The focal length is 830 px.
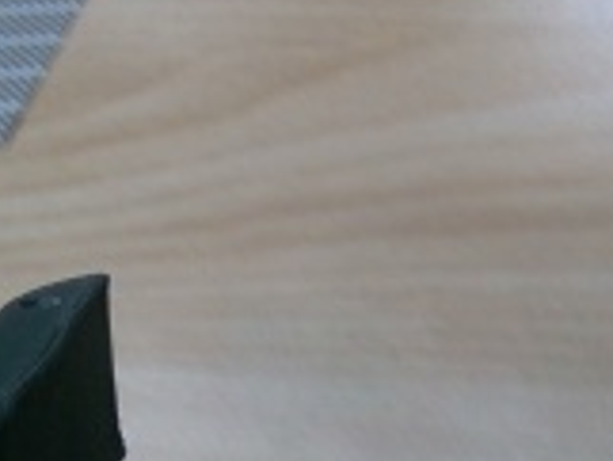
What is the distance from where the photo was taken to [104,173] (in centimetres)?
18.9

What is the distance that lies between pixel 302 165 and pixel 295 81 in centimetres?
2.6

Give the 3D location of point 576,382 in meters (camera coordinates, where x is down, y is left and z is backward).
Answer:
(0.025, -0.044, -0.132)

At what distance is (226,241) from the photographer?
16.8 centimetres

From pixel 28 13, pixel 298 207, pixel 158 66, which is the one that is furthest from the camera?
pixel 28 13

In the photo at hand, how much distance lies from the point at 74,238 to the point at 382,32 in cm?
8.4

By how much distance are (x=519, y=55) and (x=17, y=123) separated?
0.121 metres

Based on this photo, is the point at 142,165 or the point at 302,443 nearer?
the point at 302,443

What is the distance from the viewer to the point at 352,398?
0.140 m

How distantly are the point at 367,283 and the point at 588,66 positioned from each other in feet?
0.221

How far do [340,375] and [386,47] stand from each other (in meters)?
0.083

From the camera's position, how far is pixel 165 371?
0.501ft

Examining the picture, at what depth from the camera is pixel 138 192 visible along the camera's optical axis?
18.3 centimetres

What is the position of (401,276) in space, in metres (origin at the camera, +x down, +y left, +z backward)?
(0.009, -0.018, -0.153)

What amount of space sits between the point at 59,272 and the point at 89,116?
4.6cm

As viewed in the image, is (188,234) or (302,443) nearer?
(302,443)

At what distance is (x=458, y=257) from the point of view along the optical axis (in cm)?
15.2

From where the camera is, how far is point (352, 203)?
0.166 metres

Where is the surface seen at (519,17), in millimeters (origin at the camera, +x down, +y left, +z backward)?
(-47, -48, -187)

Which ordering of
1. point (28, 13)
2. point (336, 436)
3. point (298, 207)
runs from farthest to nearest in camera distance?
point (28, 13)
point (298, 207)
point (336, 436)

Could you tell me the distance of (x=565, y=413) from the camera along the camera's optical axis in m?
0.130

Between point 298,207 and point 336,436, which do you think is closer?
point 336,436

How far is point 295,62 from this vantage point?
19.6 centimetres
